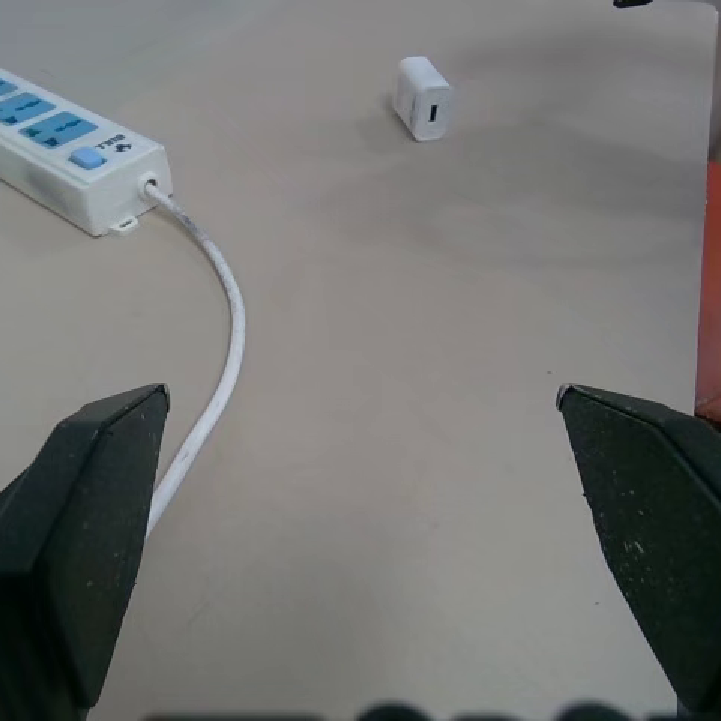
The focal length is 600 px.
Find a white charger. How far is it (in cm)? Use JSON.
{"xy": [422, 93], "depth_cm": 36.5}
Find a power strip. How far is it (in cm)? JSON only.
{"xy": [80, 164], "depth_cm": 30.0}
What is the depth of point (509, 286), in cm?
29.4
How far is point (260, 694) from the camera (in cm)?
17.2
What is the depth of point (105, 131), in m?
0.322
